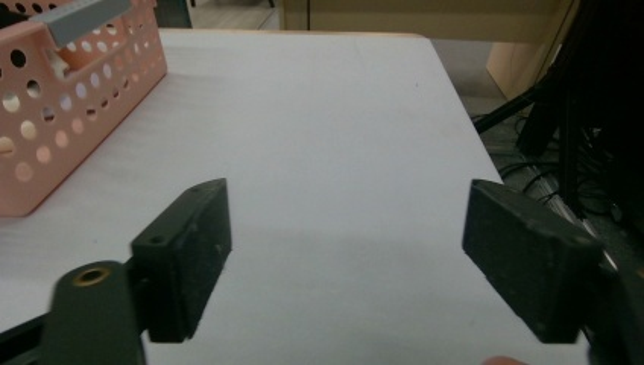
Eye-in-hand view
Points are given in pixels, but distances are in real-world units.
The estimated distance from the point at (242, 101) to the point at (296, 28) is 132.2 cm.
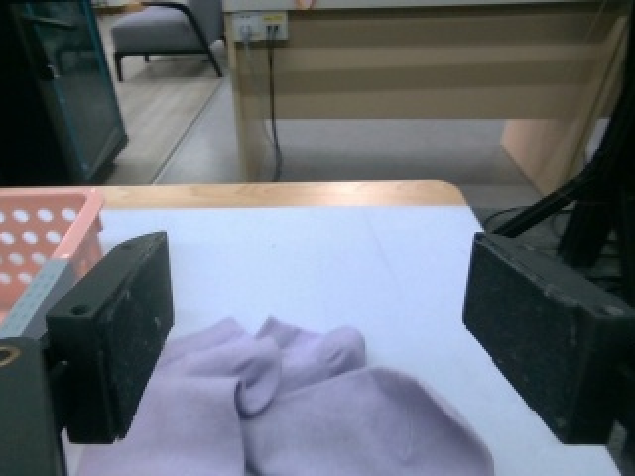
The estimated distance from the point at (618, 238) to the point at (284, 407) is 130.3 cm.
